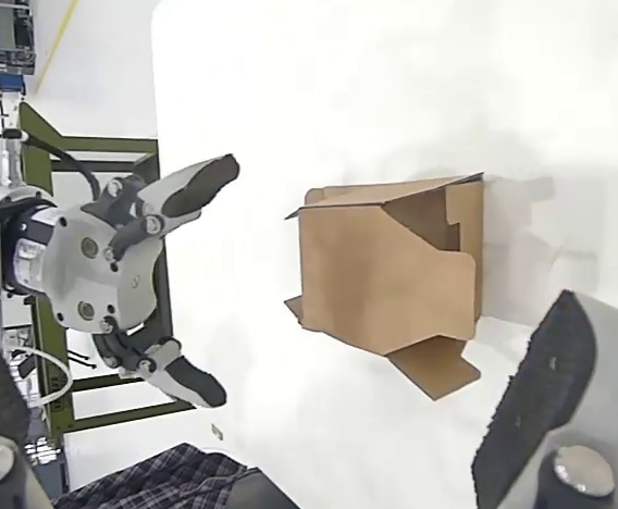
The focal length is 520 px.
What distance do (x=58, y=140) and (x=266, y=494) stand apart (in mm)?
813

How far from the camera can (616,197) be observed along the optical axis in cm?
24.7

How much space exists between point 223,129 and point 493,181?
38.5cm

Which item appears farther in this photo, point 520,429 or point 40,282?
point 40,282

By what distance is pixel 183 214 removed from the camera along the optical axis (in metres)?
0.27

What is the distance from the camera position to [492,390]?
0.32m

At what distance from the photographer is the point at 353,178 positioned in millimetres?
420

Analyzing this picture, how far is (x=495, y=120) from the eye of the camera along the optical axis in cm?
30.1

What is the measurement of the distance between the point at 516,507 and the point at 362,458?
0.40 m

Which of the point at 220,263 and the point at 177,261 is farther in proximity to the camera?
the point at 177,261

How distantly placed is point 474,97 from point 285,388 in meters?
0.36

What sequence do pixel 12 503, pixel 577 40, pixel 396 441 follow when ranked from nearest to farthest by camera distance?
pixel 12 503
pixel 577 40
pixel 396 441

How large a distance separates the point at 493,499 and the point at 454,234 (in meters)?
0.23

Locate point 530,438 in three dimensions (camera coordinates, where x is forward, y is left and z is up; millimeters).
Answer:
(81, -34, -29)

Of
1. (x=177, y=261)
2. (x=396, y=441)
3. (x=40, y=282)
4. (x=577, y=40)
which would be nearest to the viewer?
(x=577, y=40)

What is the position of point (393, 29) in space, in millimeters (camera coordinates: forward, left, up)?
(362, -53, 149)

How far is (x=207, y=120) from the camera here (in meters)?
0.65

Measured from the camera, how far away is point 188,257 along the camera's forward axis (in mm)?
779

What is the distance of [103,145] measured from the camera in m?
1.16

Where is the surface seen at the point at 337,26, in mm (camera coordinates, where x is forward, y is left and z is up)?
(413, -19, 174)

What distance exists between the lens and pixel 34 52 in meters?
4.90

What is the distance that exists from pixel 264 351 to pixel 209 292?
6.68 inches

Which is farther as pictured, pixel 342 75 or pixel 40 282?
pixel 342 75
